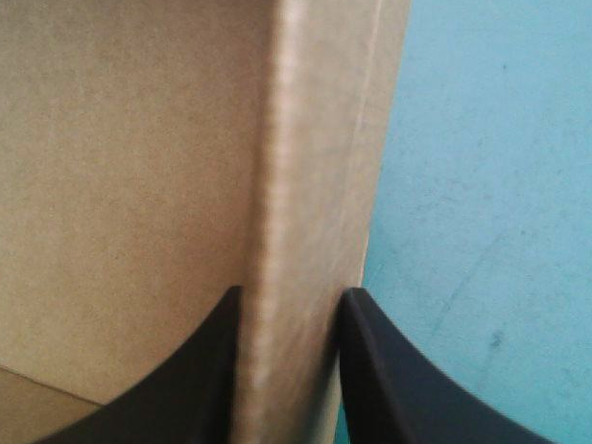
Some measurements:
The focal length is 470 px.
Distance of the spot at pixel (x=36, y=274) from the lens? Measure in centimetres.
About 21 cm from the camera.
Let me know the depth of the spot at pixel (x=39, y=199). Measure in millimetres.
It's 200 mm away.
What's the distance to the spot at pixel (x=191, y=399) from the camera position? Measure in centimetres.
The camera is 7 cm from the spot at pixel (x=191, y=399).
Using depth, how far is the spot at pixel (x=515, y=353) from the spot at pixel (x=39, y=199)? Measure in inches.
That's roughly 10 in.
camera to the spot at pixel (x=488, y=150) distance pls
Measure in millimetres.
Looks like 251 mm.
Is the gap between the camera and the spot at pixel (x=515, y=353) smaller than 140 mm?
No.
